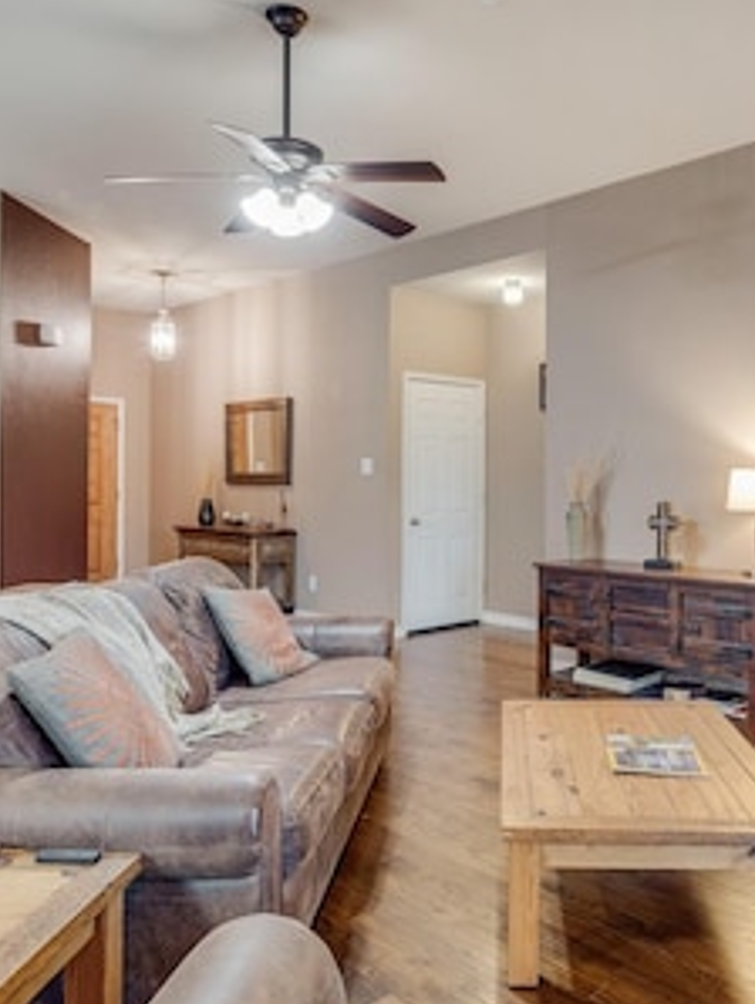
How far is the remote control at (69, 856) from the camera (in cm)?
160.6
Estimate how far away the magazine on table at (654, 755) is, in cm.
231.9
